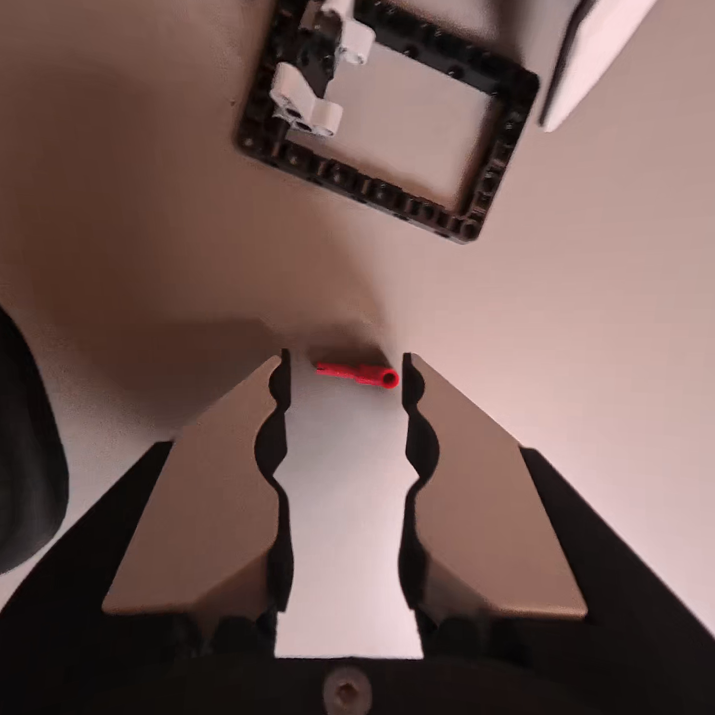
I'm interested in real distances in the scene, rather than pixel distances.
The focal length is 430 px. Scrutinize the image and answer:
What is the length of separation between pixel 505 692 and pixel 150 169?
174mm

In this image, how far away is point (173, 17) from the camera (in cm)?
14.9

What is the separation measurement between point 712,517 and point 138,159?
0.889ft

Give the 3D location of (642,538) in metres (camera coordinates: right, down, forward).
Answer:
(0.125, 0.081, 0.183)

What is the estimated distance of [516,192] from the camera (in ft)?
0.53

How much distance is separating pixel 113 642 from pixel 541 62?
0.20 meters

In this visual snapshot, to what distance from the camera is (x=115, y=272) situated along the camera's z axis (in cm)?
15.7

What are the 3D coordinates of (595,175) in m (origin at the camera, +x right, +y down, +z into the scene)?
(0.086, -0.064, 0.163)

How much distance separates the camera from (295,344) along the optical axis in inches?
6.48

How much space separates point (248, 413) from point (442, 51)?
0.435ft

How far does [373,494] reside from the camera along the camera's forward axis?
0.571ft

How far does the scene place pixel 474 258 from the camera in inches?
6.46

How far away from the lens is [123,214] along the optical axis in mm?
155

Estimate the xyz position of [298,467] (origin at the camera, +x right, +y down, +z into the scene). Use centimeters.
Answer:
(-2.5, 4.6, 17.1)

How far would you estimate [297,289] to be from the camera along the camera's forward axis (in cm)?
16.2

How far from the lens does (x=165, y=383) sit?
163 mm
